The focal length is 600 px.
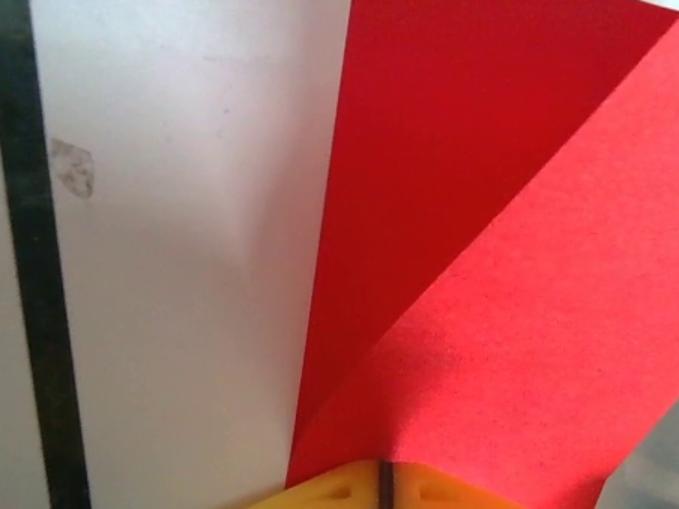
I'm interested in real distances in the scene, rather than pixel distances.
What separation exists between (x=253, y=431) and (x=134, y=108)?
4.2cm

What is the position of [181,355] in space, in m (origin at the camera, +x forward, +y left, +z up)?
(0.070, 0.018, -0.012)

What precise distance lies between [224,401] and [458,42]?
0.06 metres

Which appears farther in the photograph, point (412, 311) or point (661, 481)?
point (661, 481)

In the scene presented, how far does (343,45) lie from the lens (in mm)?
78

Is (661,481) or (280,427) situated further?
(661,481)

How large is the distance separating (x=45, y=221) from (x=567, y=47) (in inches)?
3.21

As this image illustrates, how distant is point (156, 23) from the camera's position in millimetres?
63

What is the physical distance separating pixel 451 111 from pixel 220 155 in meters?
0.04

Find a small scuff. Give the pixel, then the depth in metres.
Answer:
(72, 168), 0.060 metres

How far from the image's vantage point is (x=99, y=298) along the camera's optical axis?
63mm

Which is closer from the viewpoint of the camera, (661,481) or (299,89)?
(299,89)

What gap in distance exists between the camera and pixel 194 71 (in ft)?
0.22

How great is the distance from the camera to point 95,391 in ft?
0.21

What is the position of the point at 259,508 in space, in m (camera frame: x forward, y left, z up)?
(0.075, 0.010, -0.032)

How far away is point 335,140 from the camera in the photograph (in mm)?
79

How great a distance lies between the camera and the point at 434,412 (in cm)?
9.7

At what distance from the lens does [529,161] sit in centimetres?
9.5
